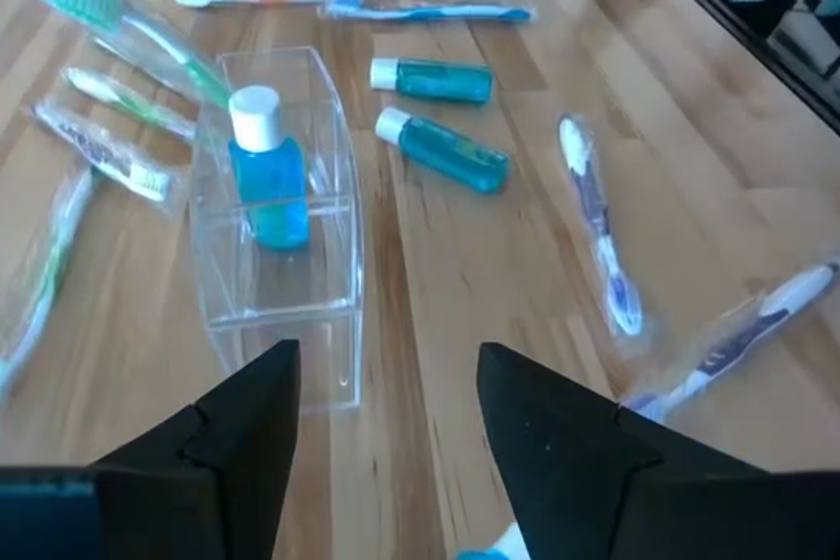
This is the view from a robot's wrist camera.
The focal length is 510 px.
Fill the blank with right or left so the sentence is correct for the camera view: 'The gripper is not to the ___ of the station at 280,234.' left
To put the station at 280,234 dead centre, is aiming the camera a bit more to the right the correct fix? no
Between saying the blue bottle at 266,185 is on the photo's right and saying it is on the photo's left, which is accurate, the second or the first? the second
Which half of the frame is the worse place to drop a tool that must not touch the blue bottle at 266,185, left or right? left
